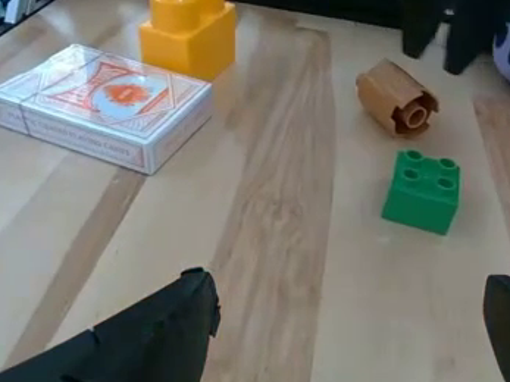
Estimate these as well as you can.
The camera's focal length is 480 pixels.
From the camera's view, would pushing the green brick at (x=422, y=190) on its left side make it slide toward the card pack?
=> no
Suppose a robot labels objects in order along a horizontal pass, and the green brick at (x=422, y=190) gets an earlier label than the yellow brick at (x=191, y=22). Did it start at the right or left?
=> right
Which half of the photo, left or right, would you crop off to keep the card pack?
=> right
